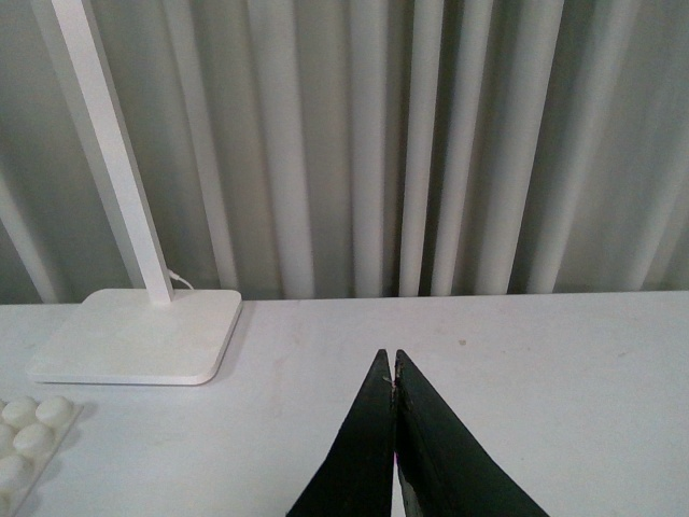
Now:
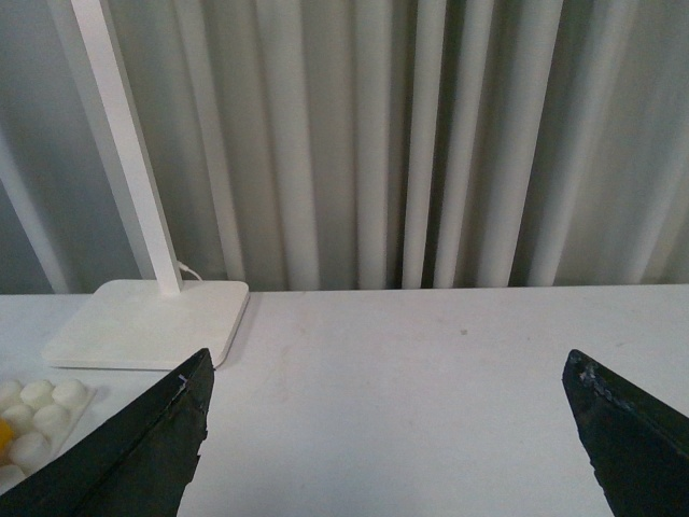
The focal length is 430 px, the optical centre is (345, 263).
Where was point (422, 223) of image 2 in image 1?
[420, 229]
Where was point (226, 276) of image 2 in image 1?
[219, 283]
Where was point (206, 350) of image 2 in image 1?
on the gripper
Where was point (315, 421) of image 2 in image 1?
[310, 438]
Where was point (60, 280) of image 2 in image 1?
[48, 288]
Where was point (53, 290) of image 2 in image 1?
[40, 299]
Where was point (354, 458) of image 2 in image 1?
hidden
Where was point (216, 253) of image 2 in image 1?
[208, 260]
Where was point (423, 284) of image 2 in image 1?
[421, 292]
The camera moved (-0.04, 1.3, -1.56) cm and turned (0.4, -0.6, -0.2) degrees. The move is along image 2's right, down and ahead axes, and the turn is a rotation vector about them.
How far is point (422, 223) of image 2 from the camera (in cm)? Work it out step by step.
In image 1: (420, 229)
Lens distortion: small
With the camera's turn undone = (420, 229) rotated by (-0.4, 0.6, 0.2) degrees = (425, 232)
Shift in y = 232 - 223 = 9 px, too small to triangulate
Depth by eye ~ 58.5 cm
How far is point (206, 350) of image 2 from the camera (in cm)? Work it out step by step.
In image 1: it moves with the camera, so can't triangulate
Depth by eye ~ 10.4 cm
